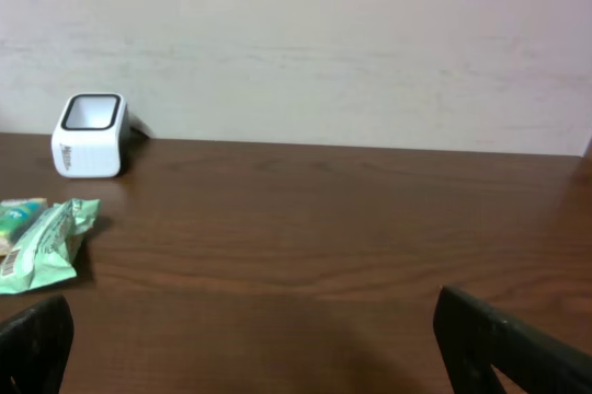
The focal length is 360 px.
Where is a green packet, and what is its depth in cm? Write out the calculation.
Location: (36, 264)
Opposite edges: (19, 293), (91, 200)
Size in pixels = √((91 − 19)² + (293 − 200)²) = 118 px
Actual size ≈ 10.6 cm
Depth = focal length × actual size ÷ size in pixels = 360 × 10.6 ÷ 118 = 32.3 cm
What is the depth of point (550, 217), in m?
0.436
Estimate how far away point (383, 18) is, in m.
0.511
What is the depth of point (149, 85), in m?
0.576
